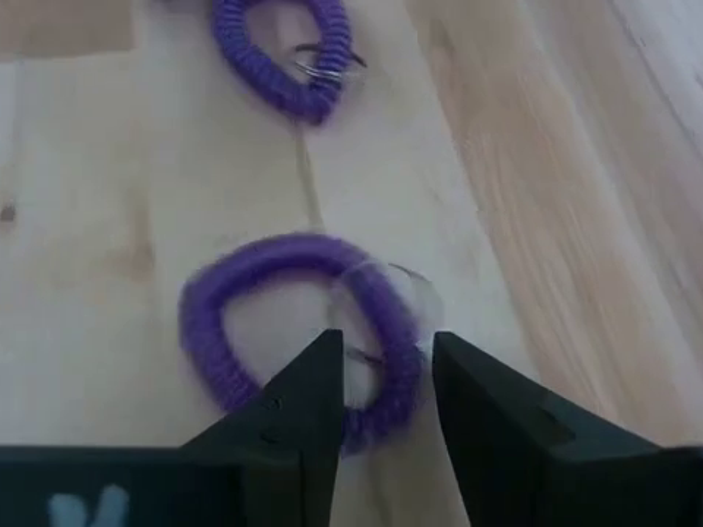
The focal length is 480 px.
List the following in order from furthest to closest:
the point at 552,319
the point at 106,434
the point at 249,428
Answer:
the point at 552,319, the point at 106,434, the point at 249,428

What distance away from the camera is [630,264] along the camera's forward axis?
0.436 feet

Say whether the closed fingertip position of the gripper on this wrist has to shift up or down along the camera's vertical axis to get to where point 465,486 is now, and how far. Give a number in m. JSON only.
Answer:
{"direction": "down", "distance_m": 0.021}

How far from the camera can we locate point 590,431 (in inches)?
2.44

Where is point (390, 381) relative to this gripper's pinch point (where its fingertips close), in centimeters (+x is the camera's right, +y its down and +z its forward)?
(0.0, 0.8, -0.1)

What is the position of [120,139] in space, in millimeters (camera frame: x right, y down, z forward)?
(-63, -34, 128)

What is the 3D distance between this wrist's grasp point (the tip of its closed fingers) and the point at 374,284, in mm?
16

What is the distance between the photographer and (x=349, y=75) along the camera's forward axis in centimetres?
14.4

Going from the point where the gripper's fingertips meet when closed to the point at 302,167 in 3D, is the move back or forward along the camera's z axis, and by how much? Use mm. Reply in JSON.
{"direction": "forward", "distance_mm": 22}

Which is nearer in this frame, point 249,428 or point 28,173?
point 249,428

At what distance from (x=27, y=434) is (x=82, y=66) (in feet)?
0.33

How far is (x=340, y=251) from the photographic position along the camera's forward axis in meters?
0.12

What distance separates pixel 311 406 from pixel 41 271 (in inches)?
3.28

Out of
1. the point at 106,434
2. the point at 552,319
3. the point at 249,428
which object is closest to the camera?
the point at 249,428

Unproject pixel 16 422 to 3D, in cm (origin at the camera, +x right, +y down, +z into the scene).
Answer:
(-7.2, 3.4, 10.0)

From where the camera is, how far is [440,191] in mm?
134

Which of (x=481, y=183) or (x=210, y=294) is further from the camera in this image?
(x=481, y=183)

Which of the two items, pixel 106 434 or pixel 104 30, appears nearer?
pixel 106 434

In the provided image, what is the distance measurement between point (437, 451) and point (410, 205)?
0.06 metres

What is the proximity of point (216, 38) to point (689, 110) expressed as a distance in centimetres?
15.2

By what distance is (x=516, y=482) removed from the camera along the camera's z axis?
66mm

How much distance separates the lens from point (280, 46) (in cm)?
14.4

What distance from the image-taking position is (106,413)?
0.339 ft

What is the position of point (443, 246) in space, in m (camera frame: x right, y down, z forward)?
(0.024, -0.005, 0.128)

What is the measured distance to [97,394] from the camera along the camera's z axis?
104mm

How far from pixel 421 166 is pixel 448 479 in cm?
8.2

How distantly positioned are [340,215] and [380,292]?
0.03m
